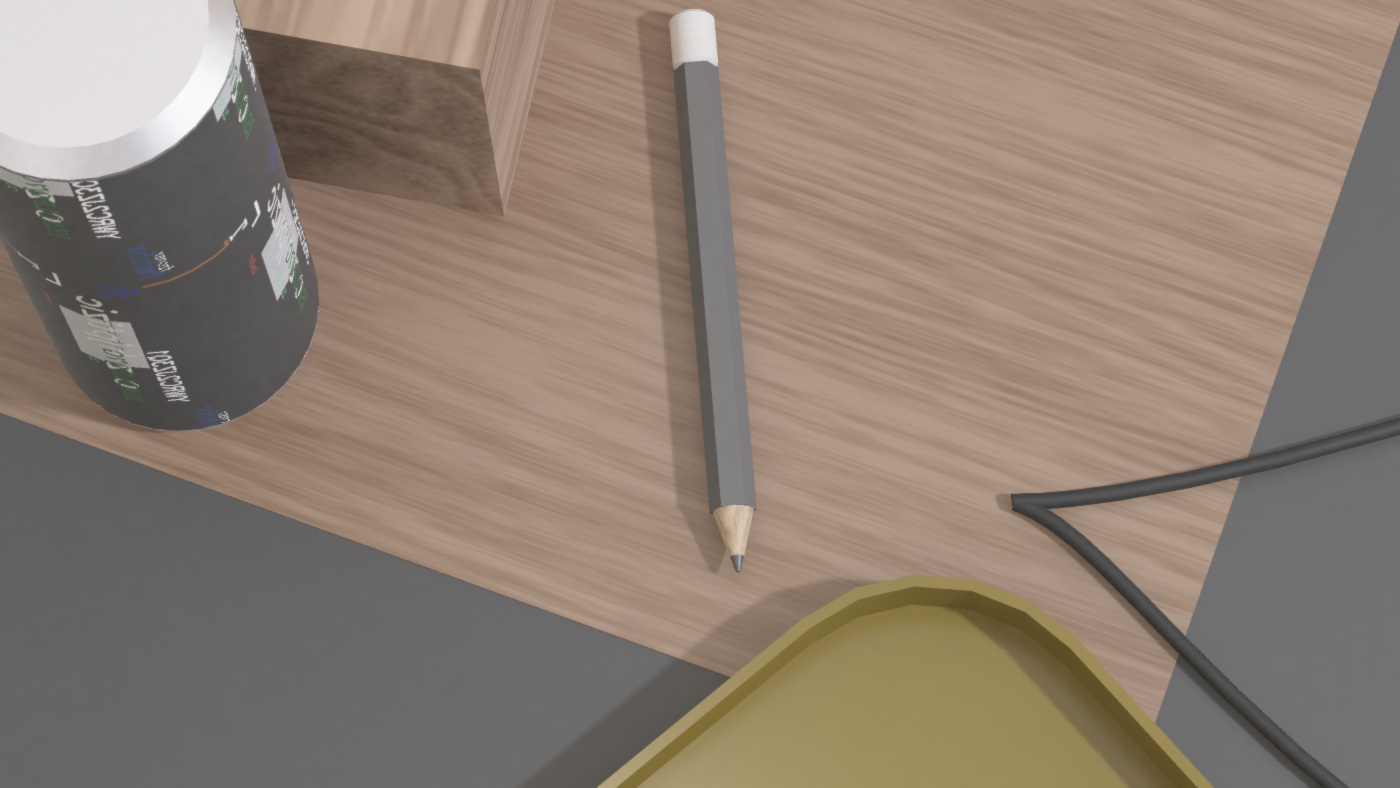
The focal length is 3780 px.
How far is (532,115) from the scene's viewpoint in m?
0.765

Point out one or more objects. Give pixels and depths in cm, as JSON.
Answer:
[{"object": "pencil", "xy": [713, 279], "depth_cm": 74.3}]

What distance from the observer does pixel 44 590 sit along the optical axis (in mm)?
733

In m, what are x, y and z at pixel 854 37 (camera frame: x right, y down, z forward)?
(0.031, -0.073, 0.770)

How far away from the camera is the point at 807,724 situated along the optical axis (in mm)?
718

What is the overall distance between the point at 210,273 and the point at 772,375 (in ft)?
0.412

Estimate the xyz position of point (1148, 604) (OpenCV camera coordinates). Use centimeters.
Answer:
(8.6, 4.0, 72.5)

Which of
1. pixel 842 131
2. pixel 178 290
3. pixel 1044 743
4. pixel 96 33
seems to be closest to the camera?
pixel 96 33

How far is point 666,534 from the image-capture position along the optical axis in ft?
2.411

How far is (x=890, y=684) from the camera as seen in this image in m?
0.721

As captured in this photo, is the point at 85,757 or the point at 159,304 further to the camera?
the point at 85,757

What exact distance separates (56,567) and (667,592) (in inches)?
4.68

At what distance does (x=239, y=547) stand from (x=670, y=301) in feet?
0.321

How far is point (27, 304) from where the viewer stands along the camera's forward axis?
75.3cm

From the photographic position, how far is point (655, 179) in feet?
2.494

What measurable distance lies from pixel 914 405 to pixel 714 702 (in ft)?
0.252

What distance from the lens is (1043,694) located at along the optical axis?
0.720 metres

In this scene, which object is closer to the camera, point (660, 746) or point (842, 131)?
point (660, 746)
